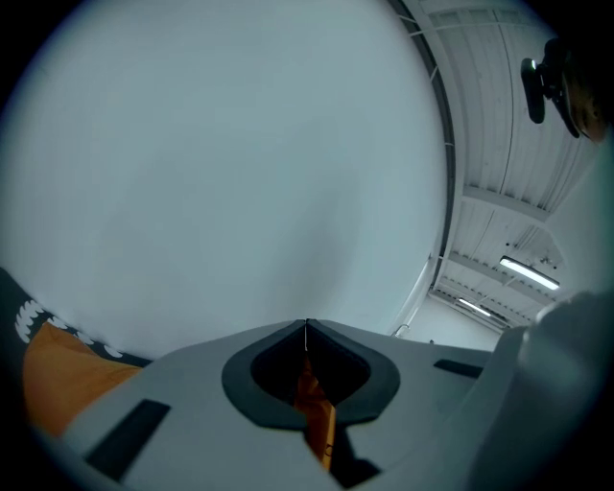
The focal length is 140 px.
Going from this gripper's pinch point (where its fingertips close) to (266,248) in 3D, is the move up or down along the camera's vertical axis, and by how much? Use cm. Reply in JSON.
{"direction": "up", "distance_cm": 4.8}

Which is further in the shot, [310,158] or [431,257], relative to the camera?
[431,257]

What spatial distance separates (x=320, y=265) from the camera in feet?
1.262

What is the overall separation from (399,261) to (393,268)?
0.263 ft

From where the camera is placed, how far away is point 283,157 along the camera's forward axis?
243 mm

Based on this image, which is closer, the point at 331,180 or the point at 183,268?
the point at 183,268

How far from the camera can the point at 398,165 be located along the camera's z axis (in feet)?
1.611

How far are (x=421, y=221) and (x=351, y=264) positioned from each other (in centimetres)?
85.7

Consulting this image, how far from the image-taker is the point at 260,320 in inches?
12.58

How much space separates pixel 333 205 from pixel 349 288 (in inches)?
12.58

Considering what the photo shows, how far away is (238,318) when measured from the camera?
283 millimetres

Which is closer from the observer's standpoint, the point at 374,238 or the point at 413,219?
the point at 374,238

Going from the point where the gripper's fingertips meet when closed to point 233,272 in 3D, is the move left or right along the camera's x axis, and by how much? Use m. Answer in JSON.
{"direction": "left", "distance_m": 0.147}

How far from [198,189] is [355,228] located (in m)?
0.398

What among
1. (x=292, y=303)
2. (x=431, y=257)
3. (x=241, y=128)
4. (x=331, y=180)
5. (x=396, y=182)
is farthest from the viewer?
(x=431, y=257)

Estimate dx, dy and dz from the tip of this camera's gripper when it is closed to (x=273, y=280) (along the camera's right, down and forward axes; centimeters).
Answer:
(-8.3, 2.3, 20.1)

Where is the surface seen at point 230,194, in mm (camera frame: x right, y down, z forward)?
(-125, -84, 213)

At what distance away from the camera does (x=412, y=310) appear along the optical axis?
305.2 cm

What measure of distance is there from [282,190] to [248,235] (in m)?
0.105

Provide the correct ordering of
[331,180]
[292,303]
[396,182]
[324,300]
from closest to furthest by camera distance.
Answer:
1. [331,180]
2. [292,303]
3. [324,300]
4. [396,182]

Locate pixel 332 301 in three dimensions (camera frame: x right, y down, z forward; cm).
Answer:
(8.4, 19.0, 47.5)

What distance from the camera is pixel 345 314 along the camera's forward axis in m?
0.569

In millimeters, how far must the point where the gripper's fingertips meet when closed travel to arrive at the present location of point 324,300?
360

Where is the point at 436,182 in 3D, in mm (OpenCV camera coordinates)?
(1199, -590, 1025)

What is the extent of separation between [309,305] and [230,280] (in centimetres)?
24.2

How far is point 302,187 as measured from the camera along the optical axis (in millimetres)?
286

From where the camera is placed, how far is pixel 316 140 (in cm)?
26.8
